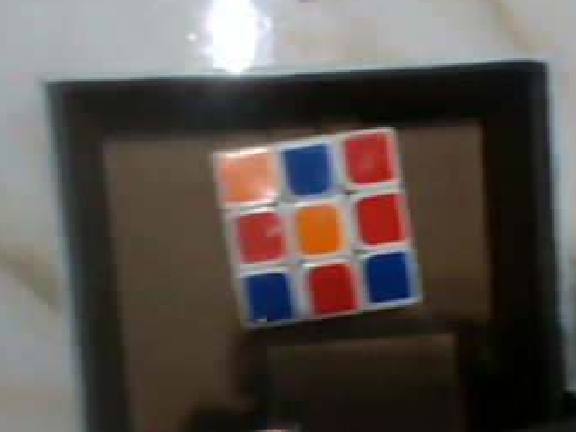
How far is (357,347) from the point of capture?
0.234 meters

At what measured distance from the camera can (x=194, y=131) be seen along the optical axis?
0.948 feet

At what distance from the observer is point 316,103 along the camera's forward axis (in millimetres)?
285

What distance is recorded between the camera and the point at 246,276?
23.3 centimetres

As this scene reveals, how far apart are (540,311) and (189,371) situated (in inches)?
5.15

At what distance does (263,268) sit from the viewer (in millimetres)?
234

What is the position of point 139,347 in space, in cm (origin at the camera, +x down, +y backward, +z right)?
(4.9, -29.2, -5.6)

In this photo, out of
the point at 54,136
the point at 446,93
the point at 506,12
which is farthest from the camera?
the point at 506,12

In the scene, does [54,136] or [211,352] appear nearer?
[54,136]

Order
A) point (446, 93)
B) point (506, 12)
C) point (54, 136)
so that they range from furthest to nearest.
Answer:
point (506, 12)
point (446, 93)
point (54, 136)

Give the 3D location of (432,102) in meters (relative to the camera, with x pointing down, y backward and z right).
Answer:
(-0.042, -0.289, 0.054)

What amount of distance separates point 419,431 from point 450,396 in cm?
1.4

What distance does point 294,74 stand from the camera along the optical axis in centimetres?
22.0

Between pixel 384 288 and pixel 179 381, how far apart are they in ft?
0.327

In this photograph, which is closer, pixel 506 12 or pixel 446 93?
pixel 446 93

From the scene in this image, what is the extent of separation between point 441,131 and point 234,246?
0.103 m

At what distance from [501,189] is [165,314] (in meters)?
0.132

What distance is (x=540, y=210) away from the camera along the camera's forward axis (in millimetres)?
238

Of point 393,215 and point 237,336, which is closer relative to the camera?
point 393,215

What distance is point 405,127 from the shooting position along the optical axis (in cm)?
29.2

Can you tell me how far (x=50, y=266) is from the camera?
29.1 centimetres

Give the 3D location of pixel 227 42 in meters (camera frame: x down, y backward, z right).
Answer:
(-0.064, -0.291, -0.022)

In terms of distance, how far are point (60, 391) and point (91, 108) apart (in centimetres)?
10.8
